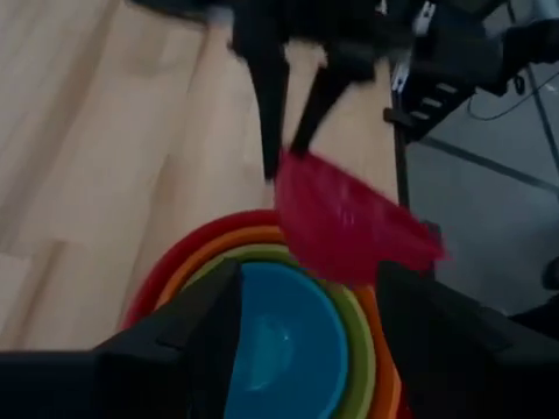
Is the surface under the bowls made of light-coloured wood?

Yes, it looks like it.

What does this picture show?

It shows a dark robot gripper holding a pinkish-red object above a stack of colourful nested bowls on a wooden table.

What's the camera depth reading for the spot at (198, 47)? (in mm) Return JSON.

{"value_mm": 563}

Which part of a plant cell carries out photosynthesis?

The chloroplast

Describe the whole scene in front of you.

A set of nested, brightly coloured bowls sits on a light wooden surface, with blue innermost and green, orange and red around it. Above them, another robot gripper with dark fingers holds a blurry pinkish-red object. My own dark gripper fingers show at the bottom, and a grey floor is visible on the right.

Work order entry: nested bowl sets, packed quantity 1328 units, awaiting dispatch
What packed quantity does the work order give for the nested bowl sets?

The work order gives a packed quantity of 1328 units.

Give me the depth of the spot at (519, 335). (in mm) Return JSON.

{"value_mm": 63}

The spot at (550, 204) or the spot at (128, 290), farther from camera? Return JSON.

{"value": "spot at (550, 204)"}

In this picture, how far from the camera is the blue bowl at (280, 338)? (in mm) Return JSON.

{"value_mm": 378}

